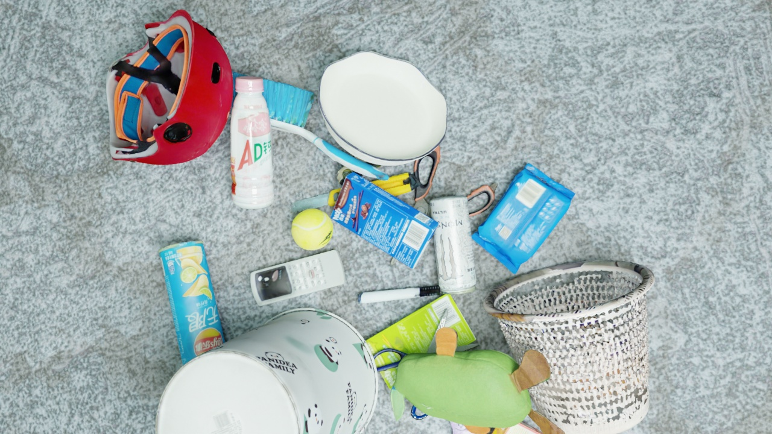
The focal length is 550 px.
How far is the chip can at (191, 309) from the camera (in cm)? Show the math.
Edge pixels: (179, 243), (203, 352)
Physical size across the line of sight ≈ 17.5 cm
Size in the image = √((203 − 179)² + (352 − 243)²) = 112 px
Depth = focal length × physical size / size in the image = 550 × 17.5 / 112 = 85.9 cm
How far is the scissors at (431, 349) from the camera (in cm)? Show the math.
Edge pixels: (448, 308), (396, 419)
Physical size across the line of sight ≈ 18.6 cm
Size in the image = √((448 − 396)² + (419 − 308)²) = 123 px
Depth = focal length × physical size / size in the image = 550 × 18.6 / 123 = 83.2 cm
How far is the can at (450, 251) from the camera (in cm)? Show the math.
Edge pixels: (449, 196), (459, 294)
Physical size across the line of sight ≈ 15.1 cm
Size in the image = √((459 − 449)² + (294 − 196)²) = 99 px
Depth = focal length × physical size / size in the image = 550 × 15.1 / 99 = 83.9 cm
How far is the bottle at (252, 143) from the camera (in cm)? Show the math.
Edge pixels: (247, 76), (254, 209)
Physical size across the line of sight ≈ 20.4 cm
Size in the image = √((254 − 247)² + (209 − 76)²) = 133 px
Depth = focal length × physical size / size in the image = 550 × 20.4 / 133 = 84.4 cm
